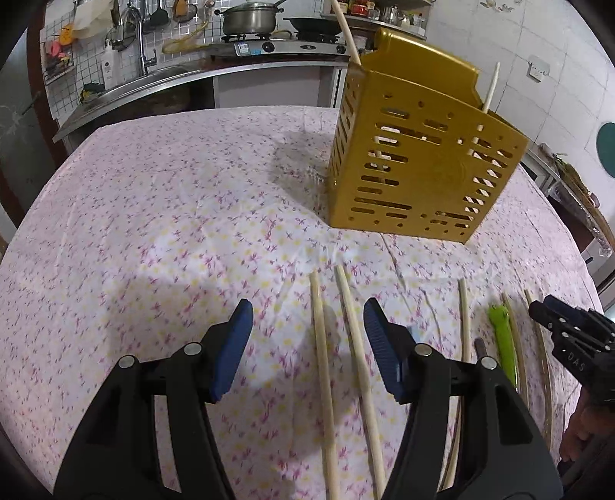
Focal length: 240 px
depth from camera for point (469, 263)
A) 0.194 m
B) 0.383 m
A
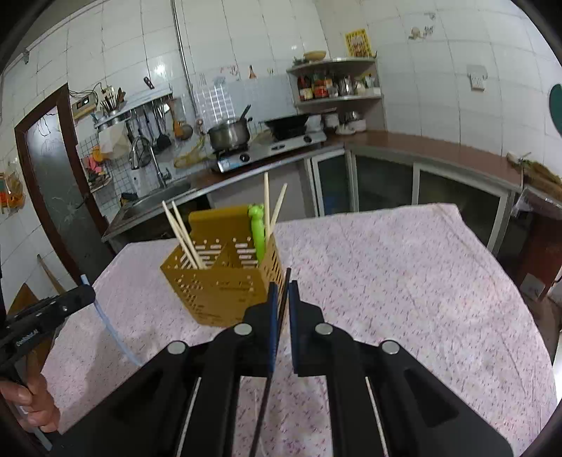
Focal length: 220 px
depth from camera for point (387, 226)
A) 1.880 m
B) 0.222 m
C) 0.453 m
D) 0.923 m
C
